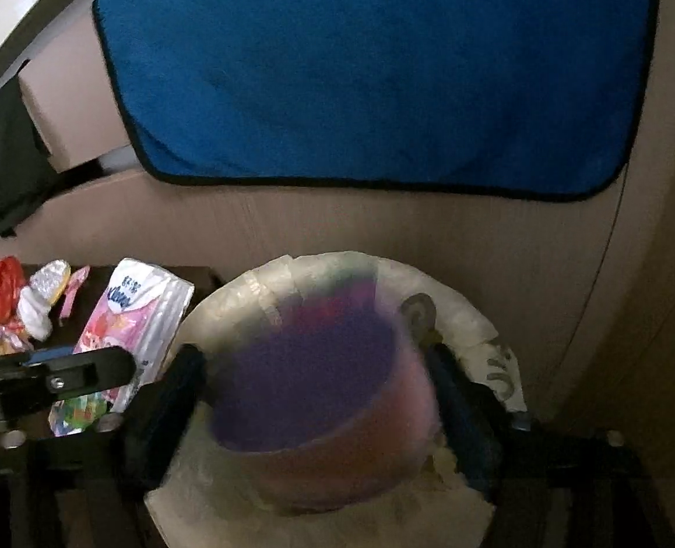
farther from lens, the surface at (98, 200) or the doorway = doorway not found
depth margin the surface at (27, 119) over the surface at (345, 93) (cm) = 4.5
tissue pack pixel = (136, 320)
